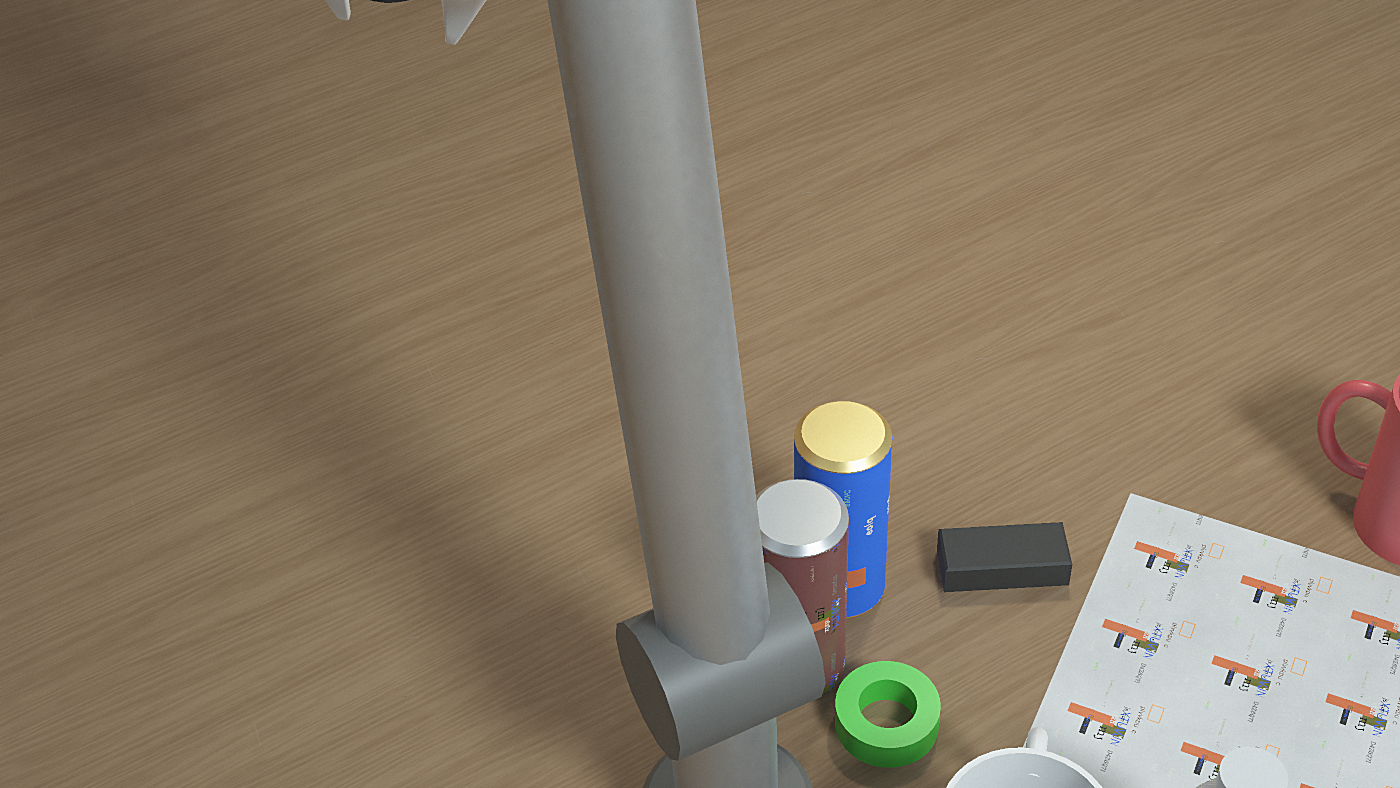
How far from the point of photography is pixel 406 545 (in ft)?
3.721

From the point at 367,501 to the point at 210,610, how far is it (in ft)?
0.386

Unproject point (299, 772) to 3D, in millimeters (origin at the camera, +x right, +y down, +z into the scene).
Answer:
(-220, 208, 1023)

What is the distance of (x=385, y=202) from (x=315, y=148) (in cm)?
9.1

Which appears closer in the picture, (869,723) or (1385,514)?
(869,723)

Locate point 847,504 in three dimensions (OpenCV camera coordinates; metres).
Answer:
(0.080, 0.060, 1.005)

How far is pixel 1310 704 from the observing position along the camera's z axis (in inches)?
40.43

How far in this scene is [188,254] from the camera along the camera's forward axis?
1.334m

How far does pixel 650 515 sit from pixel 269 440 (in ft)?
1.586

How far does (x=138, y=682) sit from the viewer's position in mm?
1070

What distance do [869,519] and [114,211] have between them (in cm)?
66.4

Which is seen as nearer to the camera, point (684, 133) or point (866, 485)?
point (684, 133)

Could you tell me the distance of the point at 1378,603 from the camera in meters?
1.073

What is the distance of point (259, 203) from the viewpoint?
4.500 feet

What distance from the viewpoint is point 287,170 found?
1398 mm

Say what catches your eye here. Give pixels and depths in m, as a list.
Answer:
- can (861, 480): 0.993 m

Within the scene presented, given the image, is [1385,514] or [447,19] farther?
[1385,514]

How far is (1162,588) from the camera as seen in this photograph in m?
1.087
